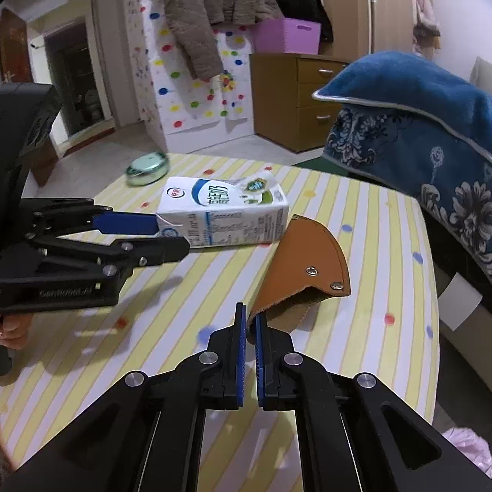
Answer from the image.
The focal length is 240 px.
How long would the small white box be if I held it up to a ruler? I need it in meters.
Answer: 0.107 metres.
Depth to the blue cover at (393, 144), please. I need it in meters.
Answer: 0.327 metres.
Given the small white box and the brown leather pouch, return the one closer to the camera.
Answer: The brown leather pouch.
